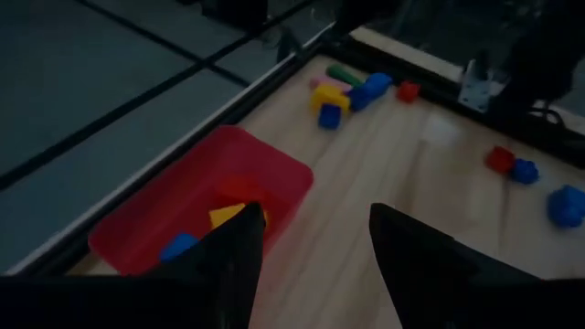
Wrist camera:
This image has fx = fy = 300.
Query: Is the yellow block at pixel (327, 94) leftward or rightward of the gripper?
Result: right
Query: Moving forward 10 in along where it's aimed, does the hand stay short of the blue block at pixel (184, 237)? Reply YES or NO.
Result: NO
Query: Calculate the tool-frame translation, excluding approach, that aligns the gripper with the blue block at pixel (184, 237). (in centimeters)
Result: left: 12 cm / down: 10 cm
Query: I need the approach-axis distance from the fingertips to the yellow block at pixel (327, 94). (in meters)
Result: approx. 0.39 m
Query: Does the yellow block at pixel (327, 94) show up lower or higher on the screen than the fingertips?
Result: higher
